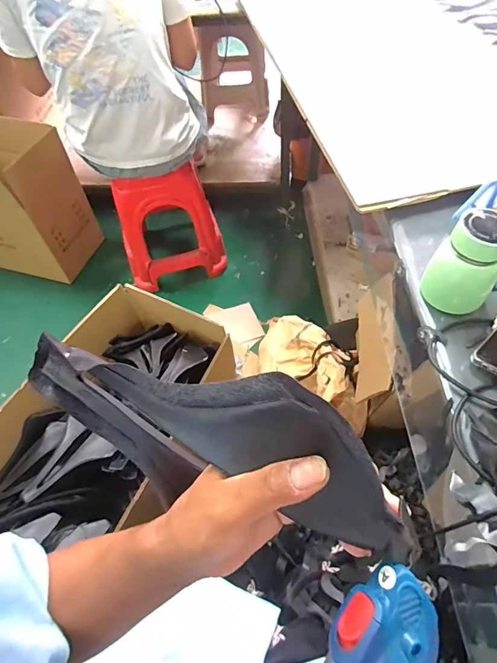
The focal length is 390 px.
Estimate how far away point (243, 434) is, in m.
0.210
